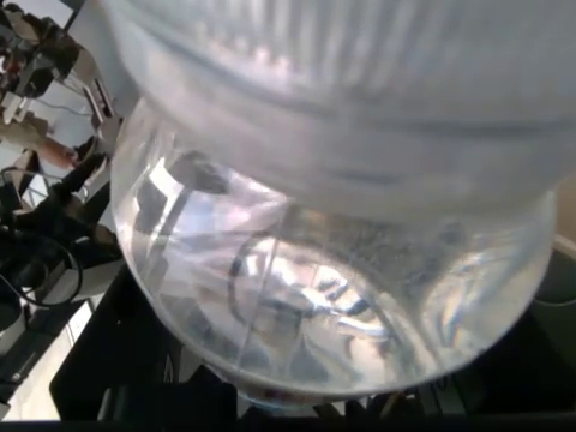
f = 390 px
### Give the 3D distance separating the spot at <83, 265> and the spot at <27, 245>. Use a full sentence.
The vector from the spot at <83, 265> to the spot at <27, 245> has a length of 8.7 centimeters.

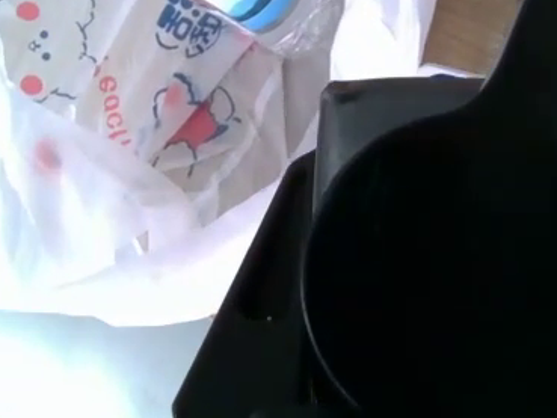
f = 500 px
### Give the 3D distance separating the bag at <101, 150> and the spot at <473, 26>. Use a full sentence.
The vector from the bag at <101, 150> to the spot at <473, 26> has a length of 24.3 centimeters.

